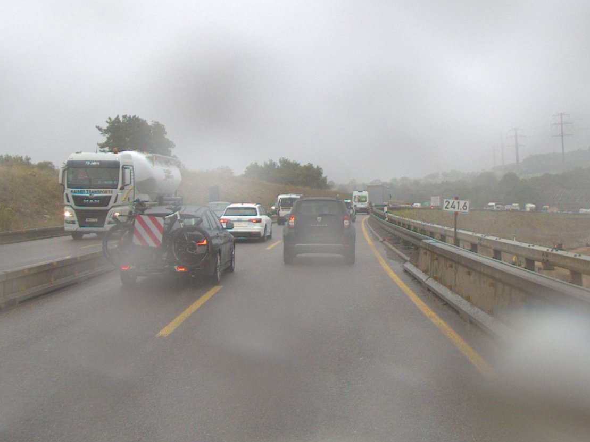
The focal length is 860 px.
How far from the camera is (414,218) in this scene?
16.9 metres

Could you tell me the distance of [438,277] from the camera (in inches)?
570

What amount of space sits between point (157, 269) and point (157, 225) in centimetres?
69

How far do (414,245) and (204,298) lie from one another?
467 cm

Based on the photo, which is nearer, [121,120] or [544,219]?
[121,120]

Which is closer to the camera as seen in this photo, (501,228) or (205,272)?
(205,272)

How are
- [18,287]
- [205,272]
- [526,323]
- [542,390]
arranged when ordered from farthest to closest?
[205,272] → [18,287] → [526,323] → [542,390]

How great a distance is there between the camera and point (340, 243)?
20464mm

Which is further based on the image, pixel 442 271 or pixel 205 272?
pixel 442 271

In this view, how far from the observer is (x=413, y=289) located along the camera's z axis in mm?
15062

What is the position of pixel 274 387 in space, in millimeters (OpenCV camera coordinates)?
(-175, 1345, 7334)

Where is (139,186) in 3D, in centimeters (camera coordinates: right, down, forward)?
(-686, -147, 3822)

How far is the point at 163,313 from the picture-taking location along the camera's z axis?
1438 cm

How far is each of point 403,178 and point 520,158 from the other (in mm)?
2301

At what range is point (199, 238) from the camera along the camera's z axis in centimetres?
1461

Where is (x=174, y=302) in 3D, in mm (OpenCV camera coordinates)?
(-1979, 1275, 14301)

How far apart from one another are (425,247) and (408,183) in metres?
1.26

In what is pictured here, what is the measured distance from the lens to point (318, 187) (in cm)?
2047

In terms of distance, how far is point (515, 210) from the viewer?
54.0 ft

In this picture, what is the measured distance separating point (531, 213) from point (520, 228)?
35 centimetres

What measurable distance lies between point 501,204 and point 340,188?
10.4 feet

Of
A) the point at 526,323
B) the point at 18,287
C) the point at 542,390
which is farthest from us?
the point at 18,287

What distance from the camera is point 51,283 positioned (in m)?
14.1
